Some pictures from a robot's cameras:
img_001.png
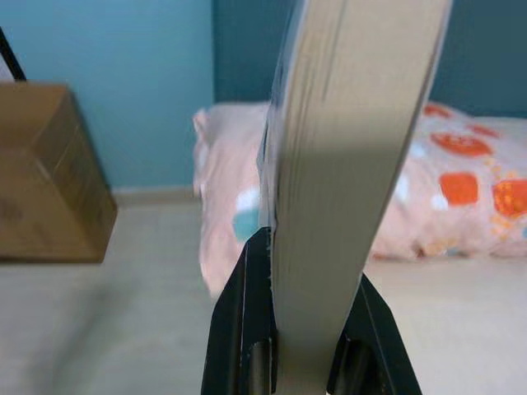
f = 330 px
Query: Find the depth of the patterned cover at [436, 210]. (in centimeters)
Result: 44.3 cm
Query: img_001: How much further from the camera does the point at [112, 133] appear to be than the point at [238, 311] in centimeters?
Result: 79.8 cm
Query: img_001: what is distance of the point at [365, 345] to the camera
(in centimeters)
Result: 6.3 cm
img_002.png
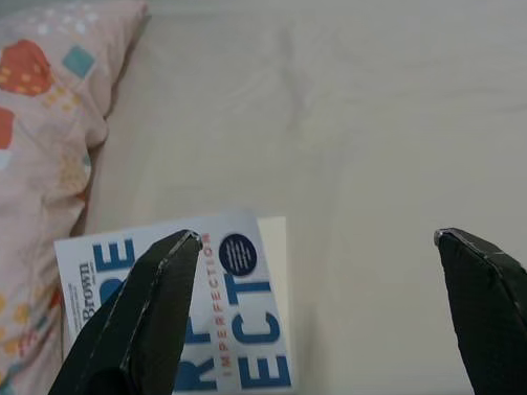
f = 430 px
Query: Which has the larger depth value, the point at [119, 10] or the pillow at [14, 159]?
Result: the point at [119, 10]
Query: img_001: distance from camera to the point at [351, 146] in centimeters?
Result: 5.3 cm
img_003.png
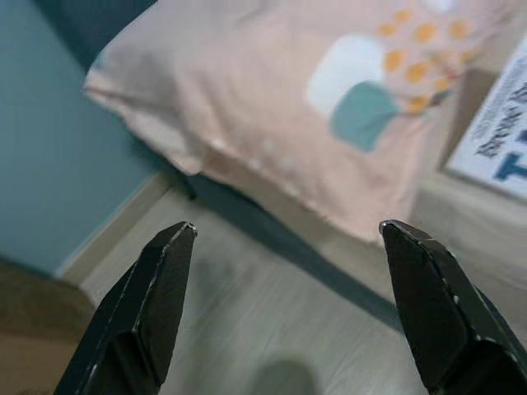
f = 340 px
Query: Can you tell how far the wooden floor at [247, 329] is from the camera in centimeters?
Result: 66.6 cm
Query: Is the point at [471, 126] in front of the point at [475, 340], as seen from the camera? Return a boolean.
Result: false
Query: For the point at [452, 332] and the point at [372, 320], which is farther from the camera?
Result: the point at [372, 320]
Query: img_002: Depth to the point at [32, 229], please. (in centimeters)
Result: 41.1 cm
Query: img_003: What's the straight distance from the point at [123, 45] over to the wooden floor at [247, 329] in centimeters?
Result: 54.1 cm
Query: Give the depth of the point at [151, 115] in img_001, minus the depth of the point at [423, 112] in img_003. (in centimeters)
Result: 57.7 cm
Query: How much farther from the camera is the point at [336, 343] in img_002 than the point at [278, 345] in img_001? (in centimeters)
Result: 26.8 cm
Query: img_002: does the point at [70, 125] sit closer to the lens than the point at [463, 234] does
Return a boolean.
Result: false
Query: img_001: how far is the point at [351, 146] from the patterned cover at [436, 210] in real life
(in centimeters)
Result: 44.6 cm
